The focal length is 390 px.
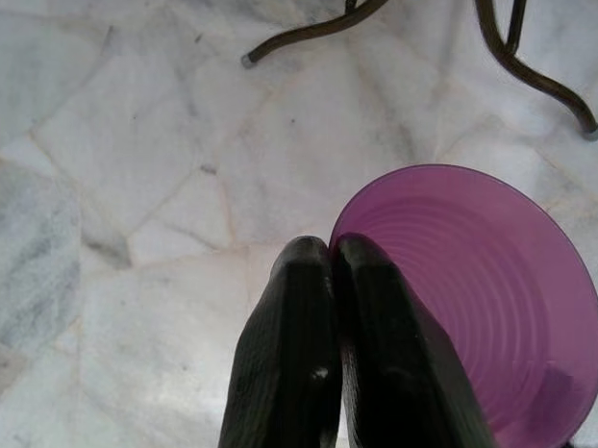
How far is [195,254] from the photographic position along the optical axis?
0.73 metres

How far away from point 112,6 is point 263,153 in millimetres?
512

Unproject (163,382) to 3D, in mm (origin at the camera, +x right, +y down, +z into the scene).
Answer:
(-239, 281, 695)

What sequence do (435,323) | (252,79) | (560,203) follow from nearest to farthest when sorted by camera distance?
(435,323) → (560,203) → (252,79)

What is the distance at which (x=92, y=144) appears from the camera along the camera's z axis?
0.82 metres

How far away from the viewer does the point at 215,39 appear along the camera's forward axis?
82.9 centimetres

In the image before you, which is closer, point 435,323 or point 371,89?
point 435,323

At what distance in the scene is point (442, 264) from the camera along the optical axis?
132mm

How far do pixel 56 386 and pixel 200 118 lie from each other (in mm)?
570

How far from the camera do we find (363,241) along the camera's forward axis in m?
0.08

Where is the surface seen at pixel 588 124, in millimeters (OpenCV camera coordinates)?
(477, -164, 640)

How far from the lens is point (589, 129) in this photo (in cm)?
64.7

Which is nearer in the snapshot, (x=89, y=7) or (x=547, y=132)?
(x=547, y=132)

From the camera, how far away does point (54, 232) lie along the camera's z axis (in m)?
0.78

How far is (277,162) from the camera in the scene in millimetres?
742

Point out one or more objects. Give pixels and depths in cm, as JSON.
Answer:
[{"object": "purple plastic cup", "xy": [489, 299], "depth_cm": 12.6}]

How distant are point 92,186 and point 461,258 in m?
0.82

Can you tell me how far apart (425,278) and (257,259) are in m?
0.59
